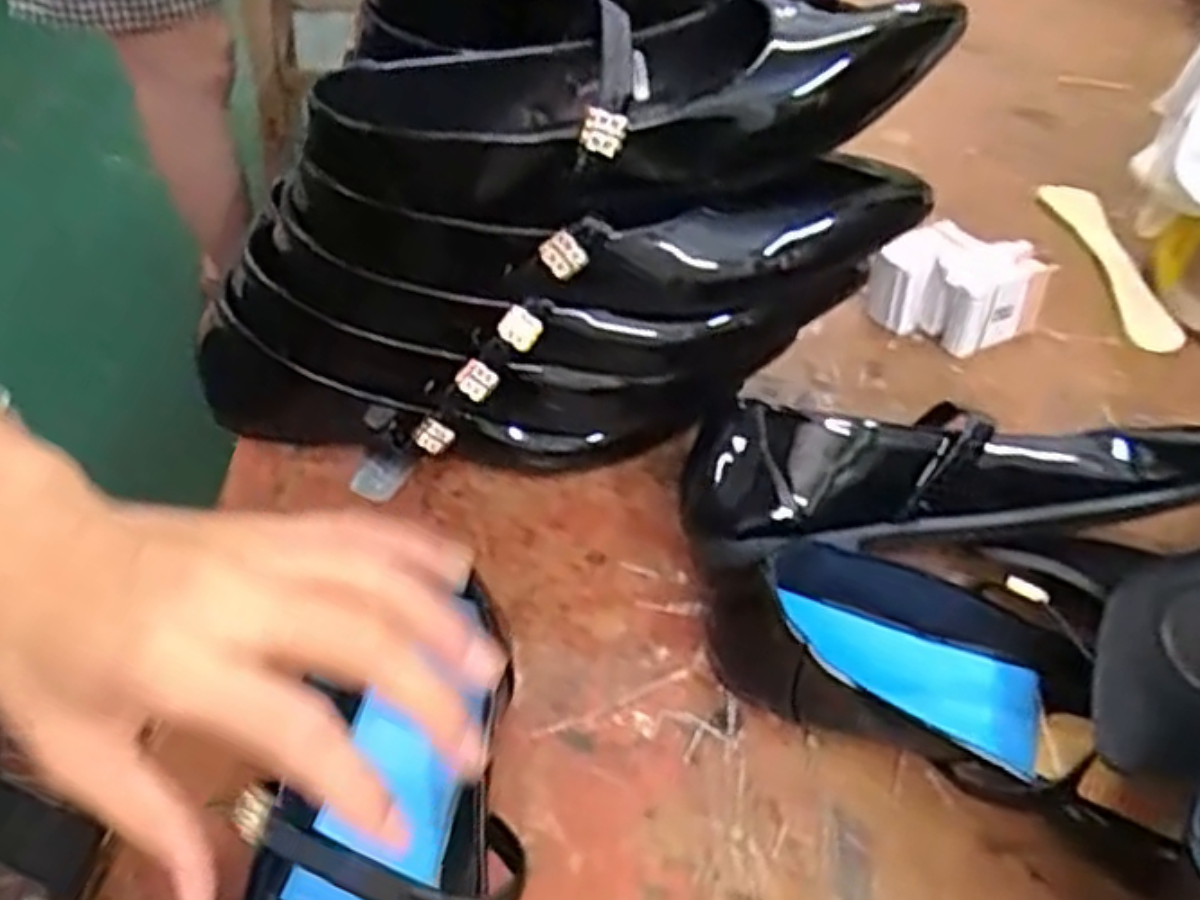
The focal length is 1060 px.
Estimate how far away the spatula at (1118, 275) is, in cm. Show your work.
Endpoints: (1057, 184), (1167, 354)
Real size ≈ 11.6 cm
Apparent size = √((1167 − 1057)² + (354 − 184)²) = 202 px
Distance = focal length × real size ÷ apparent size = 1060 × 11.6 ÷ 202 = 60.9 cm
